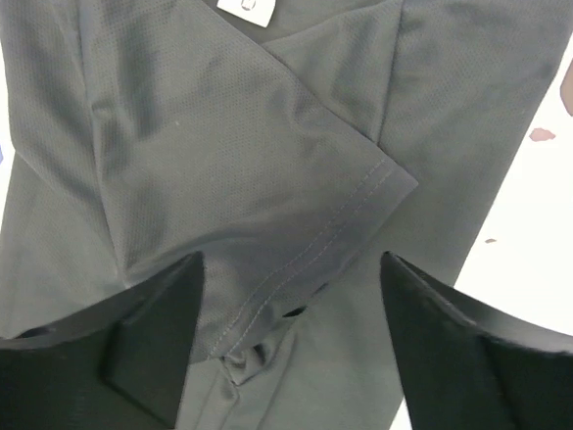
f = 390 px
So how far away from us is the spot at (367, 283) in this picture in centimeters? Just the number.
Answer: 19.0
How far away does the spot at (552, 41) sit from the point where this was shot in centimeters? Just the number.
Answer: 15.8
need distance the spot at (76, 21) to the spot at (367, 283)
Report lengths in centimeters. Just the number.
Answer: 18.3
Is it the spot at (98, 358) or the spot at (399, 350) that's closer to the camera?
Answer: spot at (98, 358)
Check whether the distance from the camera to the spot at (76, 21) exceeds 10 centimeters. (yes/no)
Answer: yes
